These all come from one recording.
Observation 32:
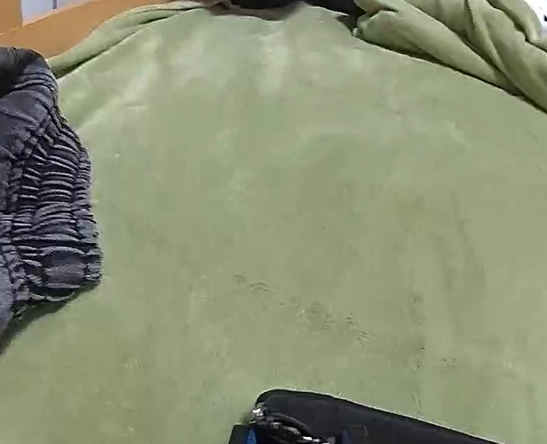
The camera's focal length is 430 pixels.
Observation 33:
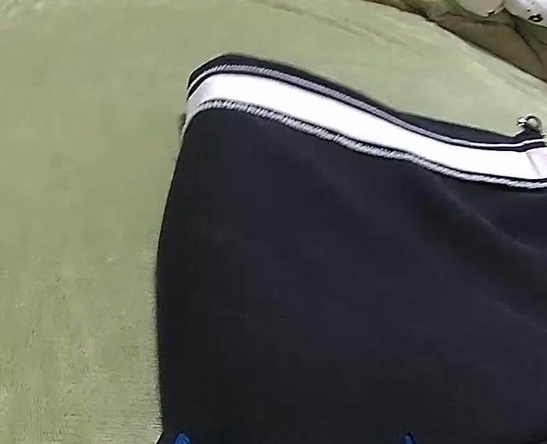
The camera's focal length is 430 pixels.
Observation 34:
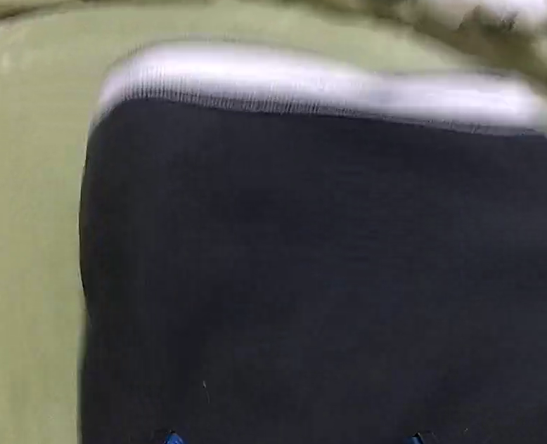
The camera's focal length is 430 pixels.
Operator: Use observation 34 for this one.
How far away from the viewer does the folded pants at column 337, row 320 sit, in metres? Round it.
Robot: Roughly 0.14 metres.
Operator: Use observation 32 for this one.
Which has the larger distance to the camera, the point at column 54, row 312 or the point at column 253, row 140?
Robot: The point at column 253, row 140.
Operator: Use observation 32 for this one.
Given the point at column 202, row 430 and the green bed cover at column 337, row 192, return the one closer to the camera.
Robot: The point at column 202, row 430.
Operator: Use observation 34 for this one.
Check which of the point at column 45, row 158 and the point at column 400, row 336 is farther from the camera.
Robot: The point at column 45, row 158.
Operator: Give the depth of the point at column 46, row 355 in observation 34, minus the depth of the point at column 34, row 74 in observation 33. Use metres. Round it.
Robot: -0.13 metres.
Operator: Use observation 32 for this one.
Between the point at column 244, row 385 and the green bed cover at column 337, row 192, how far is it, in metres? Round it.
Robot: Roughly 0.14 metres.
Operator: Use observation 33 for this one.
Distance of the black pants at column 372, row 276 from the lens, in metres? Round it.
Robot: Roughly 0.18 metres.
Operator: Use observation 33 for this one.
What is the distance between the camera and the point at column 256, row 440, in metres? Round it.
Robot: Roughly 0.12 metres.
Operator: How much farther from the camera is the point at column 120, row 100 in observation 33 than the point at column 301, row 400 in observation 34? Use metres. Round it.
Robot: 0.15 metres.
